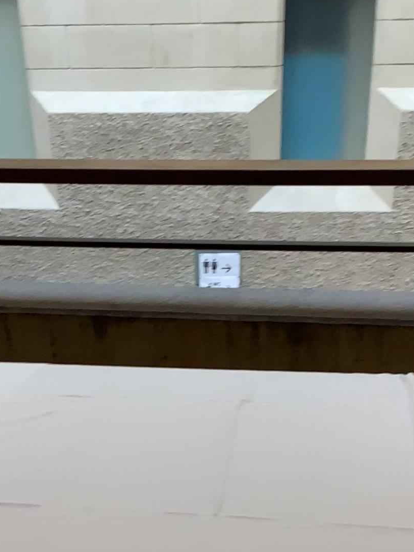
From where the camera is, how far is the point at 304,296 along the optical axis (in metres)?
2.52

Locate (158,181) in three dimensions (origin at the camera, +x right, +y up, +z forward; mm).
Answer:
(-147, 284, 2484)

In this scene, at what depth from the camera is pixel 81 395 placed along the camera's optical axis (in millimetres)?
1544

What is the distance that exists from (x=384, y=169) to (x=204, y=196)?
1.76 feet

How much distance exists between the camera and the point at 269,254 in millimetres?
2514

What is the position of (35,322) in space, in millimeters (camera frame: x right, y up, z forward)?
(-543, -149, 2573)

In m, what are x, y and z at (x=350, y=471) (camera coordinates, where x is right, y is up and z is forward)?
(0.23, -0.31, 1.28)

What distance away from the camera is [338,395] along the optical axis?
4.94 feet

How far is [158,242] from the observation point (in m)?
2.54

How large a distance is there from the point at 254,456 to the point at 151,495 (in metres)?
0.19

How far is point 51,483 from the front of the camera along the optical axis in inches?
50.2

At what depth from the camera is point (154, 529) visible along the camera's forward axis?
1165mm

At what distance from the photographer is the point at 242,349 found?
7.88 feet

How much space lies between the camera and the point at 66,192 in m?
2.54
